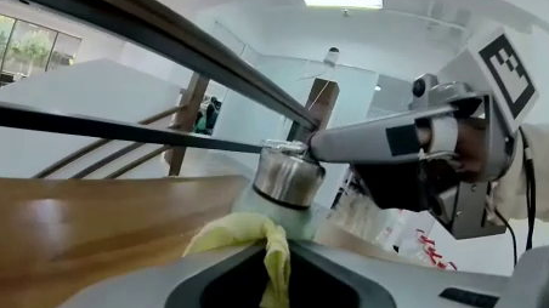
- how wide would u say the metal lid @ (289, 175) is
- Measured across, the metal lid @ (289, 175) comes to 1.9 inches.
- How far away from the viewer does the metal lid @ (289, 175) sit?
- The picture puts the metal lid @ (289, 175) at a depth of 5.0 inches.
